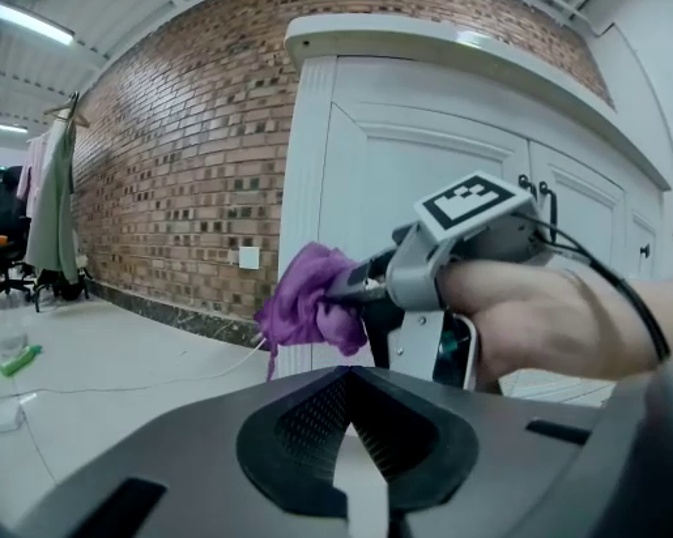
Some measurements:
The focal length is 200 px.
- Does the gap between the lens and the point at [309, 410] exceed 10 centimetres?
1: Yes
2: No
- 2
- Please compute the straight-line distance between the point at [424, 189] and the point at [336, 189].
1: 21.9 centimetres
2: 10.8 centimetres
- 2
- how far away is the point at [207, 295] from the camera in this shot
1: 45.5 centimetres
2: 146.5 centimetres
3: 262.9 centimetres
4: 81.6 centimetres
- 4
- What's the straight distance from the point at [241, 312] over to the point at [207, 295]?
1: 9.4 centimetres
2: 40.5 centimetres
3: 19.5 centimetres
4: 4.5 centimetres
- 3
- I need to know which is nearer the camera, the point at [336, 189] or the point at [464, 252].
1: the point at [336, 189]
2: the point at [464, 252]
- 2
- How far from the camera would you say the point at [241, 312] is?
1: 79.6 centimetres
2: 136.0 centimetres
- 1
